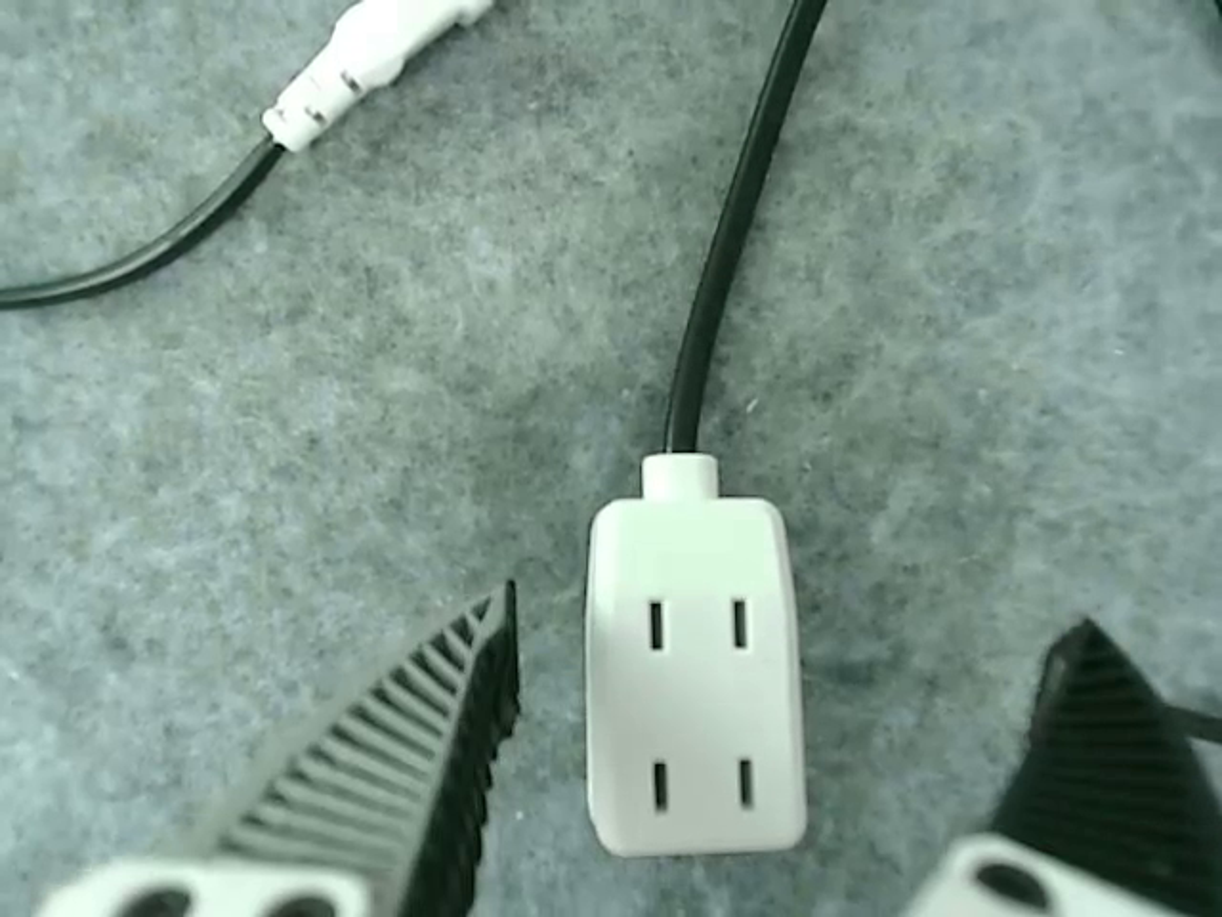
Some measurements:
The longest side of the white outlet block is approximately 5.0cm.
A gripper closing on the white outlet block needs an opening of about 2.7cm.
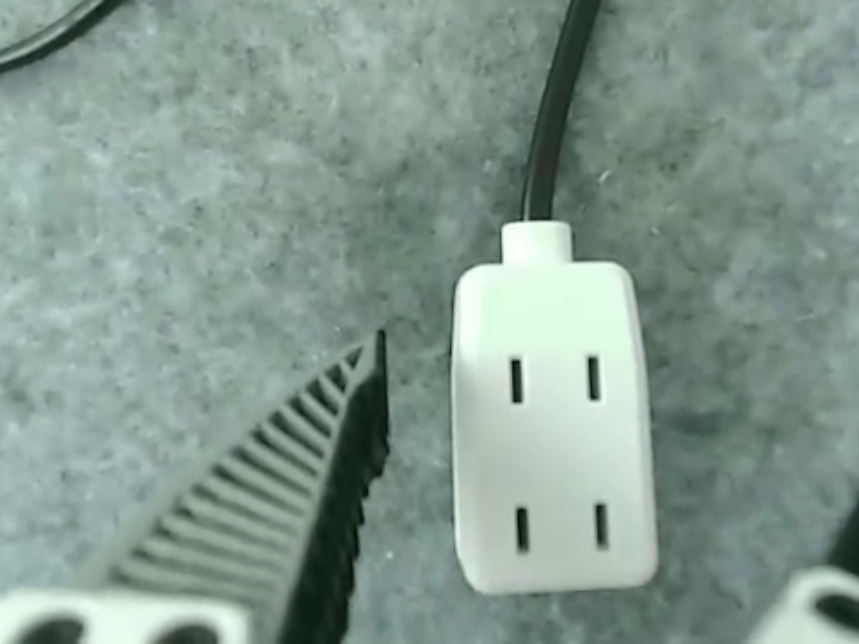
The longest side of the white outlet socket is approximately 4.9cm.
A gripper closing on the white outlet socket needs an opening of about 2.7cm.
